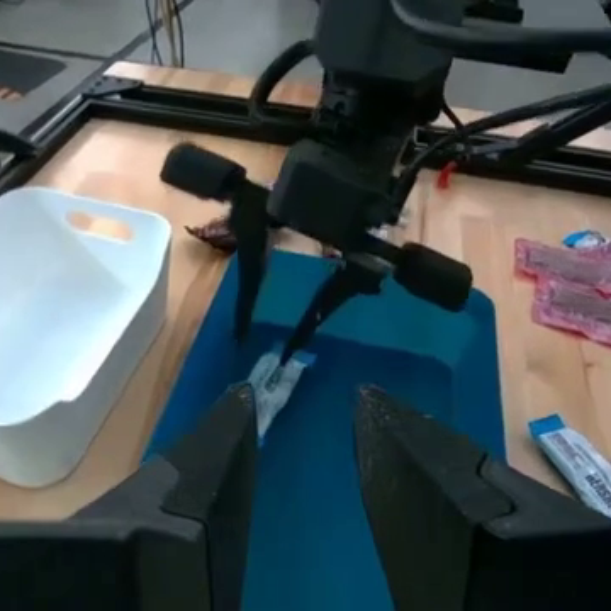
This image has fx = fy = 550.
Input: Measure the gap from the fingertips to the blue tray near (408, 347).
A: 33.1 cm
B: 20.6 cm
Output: A
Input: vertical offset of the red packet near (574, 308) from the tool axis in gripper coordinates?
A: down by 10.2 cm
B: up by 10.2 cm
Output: A
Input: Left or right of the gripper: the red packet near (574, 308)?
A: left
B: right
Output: B
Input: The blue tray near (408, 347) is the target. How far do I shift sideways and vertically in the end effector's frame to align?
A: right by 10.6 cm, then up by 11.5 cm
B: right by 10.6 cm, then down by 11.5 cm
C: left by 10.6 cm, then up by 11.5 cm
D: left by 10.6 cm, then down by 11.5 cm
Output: B
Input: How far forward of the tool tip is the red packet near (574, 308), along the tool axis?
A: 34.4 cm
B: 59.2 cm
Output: A
